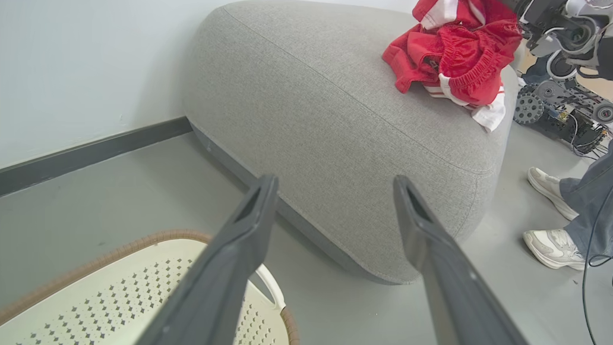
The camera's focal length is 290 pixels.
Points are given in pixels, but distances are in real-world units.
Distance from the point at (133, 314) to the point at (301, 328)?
~24.5 cm
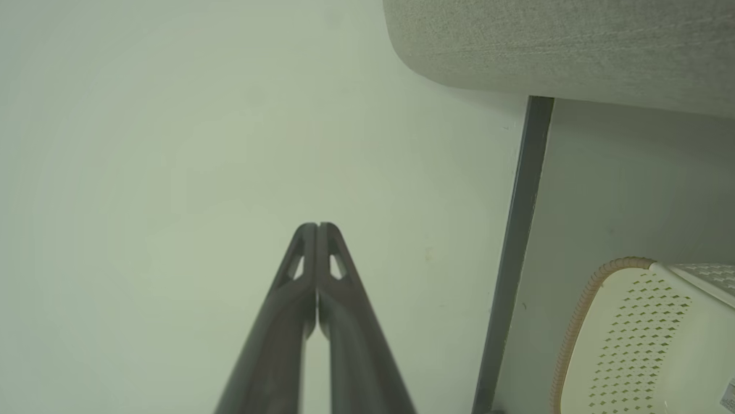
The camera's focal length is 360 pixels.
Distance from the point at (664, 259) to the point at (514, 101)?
~31.2 cm
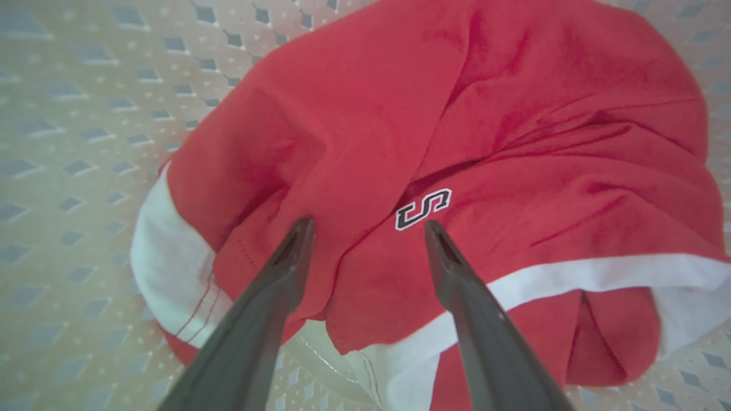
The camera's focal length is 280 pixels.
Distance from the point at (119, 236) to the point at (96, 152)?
~3.8 cm
